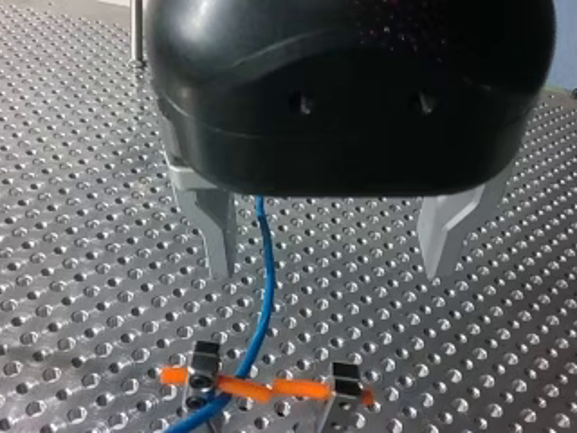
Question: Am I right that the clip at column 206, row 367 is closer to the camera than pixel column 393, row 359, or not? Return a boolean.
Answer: true

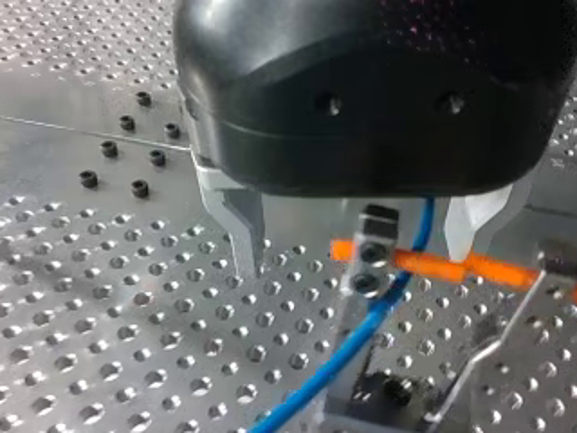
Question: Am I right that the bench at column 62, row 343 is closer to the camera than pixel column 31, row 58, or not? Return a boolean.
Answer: true

